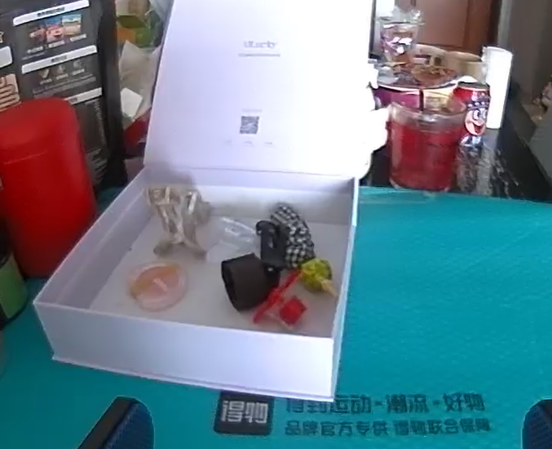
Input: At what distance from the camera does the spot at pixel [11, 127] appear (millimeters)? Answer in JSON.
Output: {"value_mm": 390}
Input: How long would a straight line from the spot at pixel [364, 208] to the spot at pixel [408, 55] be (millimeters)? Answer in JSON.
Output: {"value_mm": 516}
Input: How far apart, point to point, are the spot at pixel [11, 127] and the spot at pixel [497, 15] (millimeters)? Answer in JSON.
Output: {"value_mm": 3928}
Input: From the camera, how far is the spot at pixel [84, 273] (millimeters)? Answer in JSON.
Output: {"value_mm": 402}
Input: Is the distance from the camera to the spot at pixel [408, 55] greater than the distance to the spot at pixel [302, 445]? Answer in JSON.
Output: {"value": true}
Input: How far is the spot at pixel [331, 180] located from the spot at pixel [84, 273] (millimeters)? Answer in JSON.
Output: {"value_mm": 242}
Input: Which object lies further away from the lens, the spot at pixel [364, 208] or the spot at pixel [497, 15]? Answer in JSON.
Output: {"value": "spot at pixel [497, 15]"}
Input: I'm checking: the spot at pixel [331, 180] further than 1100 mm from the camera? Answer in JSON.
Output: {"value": false}
